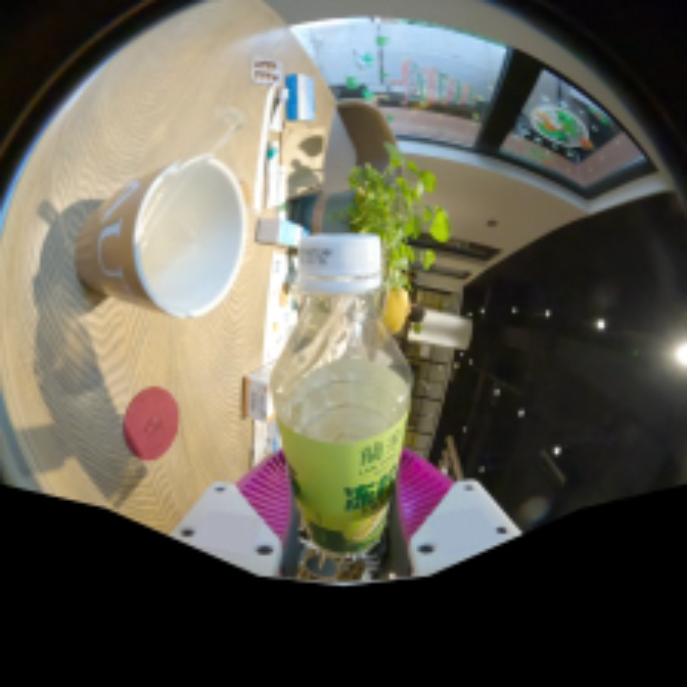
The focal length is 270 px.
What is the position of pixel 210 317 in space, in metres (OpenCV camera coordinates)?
(-0.177, -0.032, 0.319)

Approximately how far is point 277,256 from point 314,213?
11.2 cm

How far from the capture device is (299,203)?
0.472 metres

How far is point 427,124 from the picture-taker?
46.96 inches

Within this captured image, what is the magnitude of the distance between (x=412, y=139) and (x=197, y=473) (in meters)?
2.067

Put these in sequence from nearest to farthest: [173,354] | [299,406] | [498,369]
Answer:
[299,406] → [173,354] → [498,369]

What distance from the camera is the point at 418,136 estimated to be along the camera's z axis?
136.9 centimetres

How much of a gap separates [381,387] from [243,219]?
0.142m

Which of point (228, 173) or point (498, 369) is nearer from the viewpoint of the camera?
point (228, 173)

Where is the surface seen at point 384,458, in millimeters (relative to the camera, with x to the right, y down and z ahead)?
(15, 43, 92)

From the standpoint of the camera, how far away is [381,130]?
1.062 metres

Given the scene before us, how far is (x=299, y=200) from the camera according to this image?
470 mm

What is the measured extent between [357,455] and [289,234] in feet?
1.299

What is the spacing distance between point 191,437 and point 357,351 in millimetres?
335

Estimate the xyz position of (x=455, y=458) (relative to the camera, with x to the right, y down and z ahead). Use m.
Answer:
(2.334, 2.465, 4.950)

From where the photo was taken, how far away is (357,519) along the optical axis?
10.5cm

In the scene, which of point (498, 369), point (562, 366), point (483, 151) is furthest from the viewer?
point (498, 369)

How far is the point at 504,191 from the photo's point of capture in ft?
5.134

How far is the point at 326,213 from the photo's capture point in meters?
0.469

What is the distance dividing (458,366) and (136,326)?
20.872 feet

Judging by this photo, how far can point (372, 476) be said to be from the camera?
0.305 feet

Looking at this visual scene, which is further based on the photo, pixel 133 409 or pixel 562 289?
pixel 562 289

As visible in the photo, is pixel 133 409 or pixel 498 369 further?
pixel 498 369
